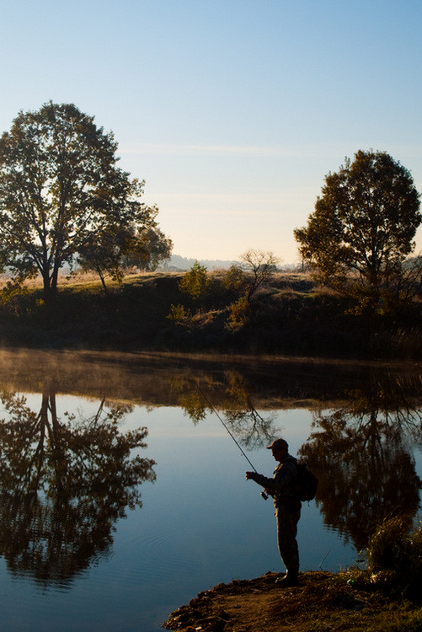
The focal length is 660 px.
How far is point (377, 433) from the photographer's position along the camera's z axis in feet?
54.9

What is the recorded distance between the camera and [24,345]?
43.1 meters

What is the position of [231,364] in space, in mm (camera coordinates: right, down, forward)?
(1015, 2432, 32938)

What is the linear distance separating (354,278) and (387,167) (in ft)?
23.3

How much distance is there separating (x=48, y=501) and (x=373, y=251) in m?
30.7

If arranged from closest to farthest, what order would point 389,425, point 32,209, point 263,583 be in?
1. point 263,583
2. point 389,425
3. point 32,209

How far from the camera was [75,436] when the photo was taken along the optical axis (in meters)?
15.8

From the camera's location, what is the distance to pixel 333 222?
127 ft

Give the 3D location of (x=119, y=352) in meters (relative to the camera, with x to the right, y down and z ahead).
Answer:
(-5.43, 2.17, 38.78)

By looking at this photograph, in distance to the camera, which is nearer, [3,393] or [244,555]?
[244,555]

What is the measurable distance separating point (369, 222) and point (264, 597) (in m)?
32.9

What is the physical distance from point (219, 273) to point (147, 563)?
4166cm

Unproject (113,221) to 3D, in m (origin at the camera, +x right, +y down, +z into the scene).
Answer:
(-6.90, -6.69, 46.28)

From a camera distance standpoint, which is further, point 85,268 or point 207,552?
point 85,268

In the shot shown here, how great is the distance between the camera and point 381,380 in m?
26.9

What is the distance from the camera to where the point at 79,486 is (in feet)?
37.7

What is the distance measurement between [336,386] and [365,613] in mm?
19498

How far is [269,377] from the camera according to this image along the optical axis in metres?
28.0

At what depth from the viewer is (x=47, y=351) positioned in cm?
3881

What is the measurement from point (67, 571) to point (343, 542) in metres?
3.68

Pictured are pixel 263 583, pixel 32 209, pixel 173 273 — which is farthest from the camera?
pixel 173 273

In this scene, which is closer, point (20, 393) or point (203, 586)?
point (203, 586)

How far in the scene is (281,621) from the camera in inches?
247
